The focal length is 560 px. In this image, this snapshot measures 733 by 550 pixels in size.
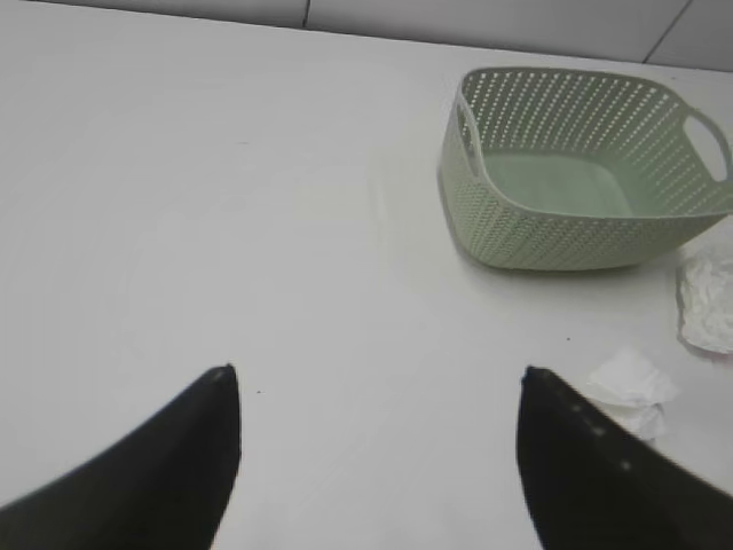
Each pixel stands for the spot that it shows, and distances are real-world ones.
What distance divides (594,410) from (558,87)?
45.7 cm

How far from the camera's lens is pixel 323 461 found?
34.7 centimetres

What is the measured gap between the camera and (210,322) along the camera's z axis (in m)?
0.384

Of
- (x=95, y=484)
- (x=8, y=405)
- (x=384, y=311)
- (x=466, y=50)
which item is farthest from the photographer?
(x=466, y=50)

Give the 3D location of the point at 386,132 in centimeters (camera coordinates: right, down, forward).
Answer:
(1.8, -11.3, 51.3)

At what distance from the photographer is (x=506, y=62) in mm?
656

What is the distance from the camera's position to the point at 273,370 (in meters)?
0.372

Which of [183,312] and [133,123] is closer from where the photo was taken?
[183,312]

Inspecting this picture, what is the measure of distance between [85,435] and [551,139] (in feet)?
1.497

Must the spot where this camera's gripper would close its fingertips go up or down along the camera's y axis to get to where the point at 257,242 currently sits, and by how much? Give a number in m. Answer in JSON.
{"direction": "up", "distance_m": 0.046}

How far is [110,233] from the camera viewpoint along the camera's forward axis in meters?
0.407

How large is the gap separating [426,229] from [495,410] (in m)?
0.153

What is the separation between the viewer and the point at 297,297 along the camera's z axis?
1.331ft

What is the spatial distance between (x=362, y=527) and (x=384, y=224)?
224mm

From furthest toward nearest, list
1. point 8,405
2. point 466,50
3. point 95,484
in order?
point 466,50 → point 8,405 → point 95,484

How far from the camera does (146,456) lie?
3.25 inches

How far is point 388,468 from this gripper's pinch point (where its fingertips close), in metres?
0.251

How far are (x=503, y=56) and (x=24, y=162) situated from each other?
505 millimetres

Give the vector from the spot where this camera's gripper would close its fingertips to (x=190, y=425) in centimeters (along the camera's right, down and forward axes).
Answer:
(-3.1, -0.8, -2.8)

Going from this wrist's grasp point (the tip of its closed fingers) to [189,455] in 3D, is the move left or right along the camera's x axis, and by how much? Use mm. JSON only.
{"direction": "left", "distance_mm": 31}

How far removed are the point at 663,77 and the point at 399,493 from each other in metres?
0.632

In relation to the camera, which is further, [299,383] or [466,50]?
[466,50]

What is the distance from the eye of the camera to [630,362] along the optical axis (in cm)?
43.0

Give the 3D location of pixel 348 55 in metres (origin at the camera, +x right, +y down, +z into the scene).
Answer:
(-0.018, -0.201, 0.566)

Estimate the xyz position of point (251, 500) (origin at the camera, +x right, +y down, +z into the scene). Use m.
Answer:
(-0.067, 0.141, 0.329)

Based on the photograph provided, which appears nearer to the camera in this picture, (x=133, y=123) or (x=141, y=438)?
(x=141, y=438)

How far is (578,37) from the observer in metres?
0.686
